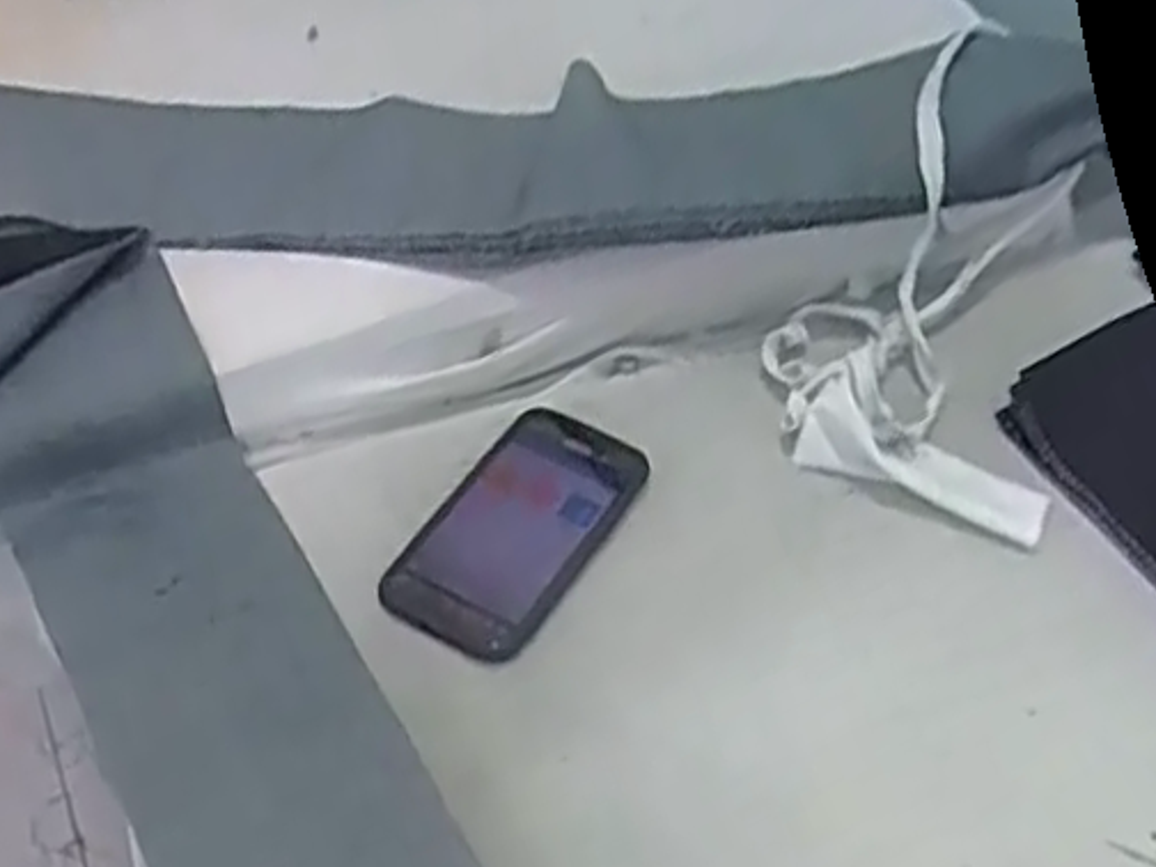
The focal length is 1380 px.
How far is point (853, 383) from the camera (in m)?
0.716
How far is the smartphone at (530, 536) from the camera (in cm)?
67.5
